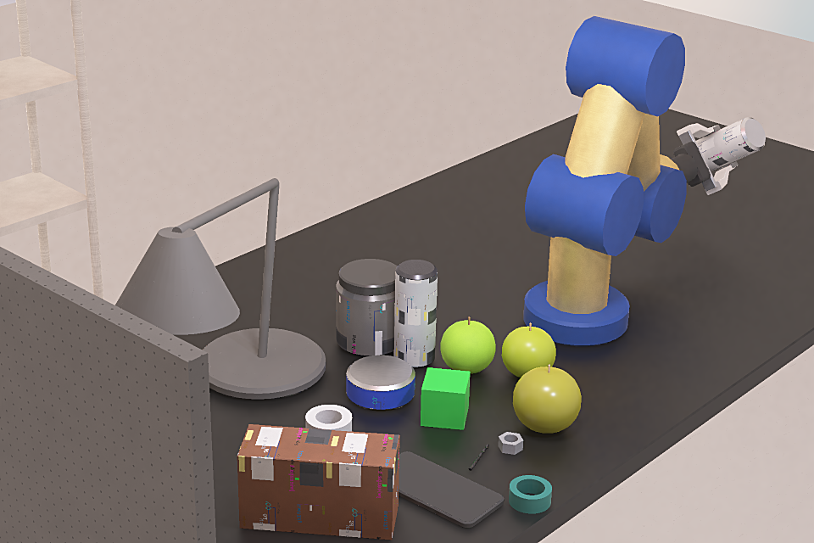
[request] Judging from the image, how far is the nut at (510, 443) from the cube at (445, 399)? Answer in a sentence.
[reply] The vector from the nut at (510, 443) to the cube at (445, 399) has a length of 0.10 m.
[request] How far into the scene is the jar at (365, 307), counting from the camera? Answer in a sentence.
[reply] The jar at (365, 307) has a depth from the camera of 1.95 m.
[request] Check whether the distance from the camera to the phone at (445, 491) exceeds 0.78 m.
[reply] yes
